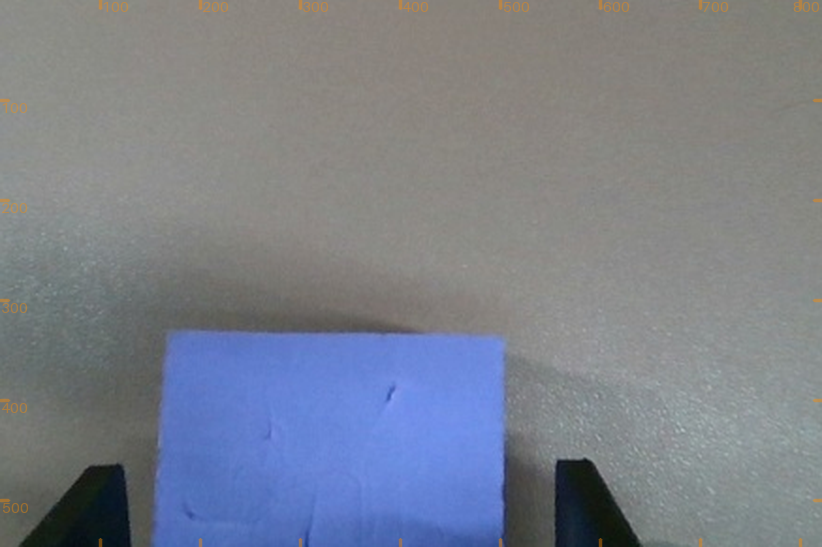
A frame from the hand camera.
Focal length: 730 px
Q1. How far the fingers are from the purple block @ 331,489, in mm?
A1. 40 millimetres

